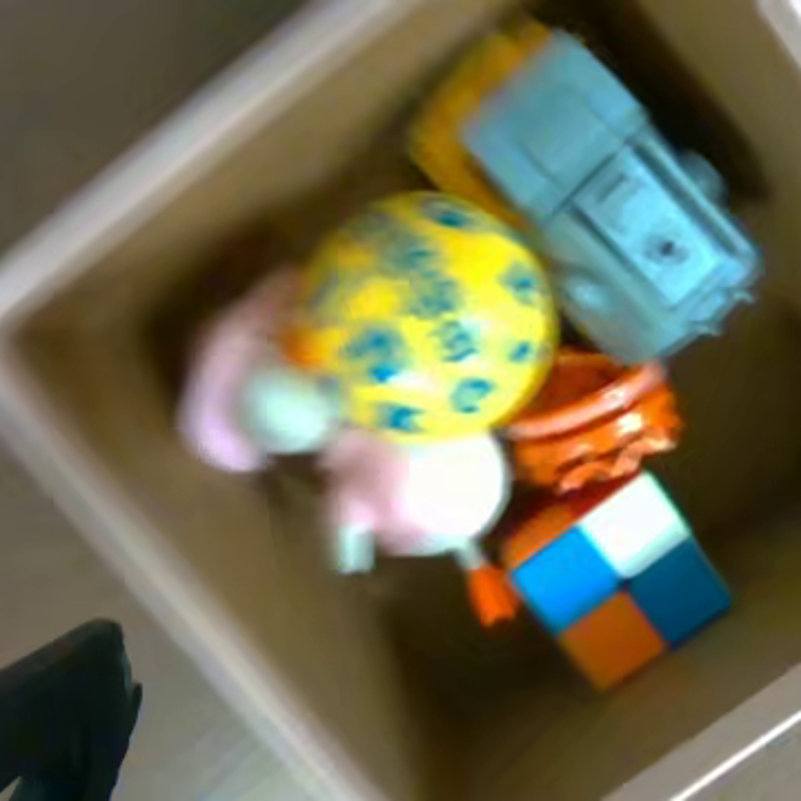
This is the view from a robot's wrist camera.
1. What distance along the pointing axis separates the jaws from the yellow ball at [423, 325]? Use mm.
91
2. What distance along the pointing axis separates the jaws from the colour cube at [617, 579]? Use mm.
98
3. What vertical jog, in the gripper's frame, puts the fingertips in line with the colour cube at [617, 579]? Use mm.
down: 69
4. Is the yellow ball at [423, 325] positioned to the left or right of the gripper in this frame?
left
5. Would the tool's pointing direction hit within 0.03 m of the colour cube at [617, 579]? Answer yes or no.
No
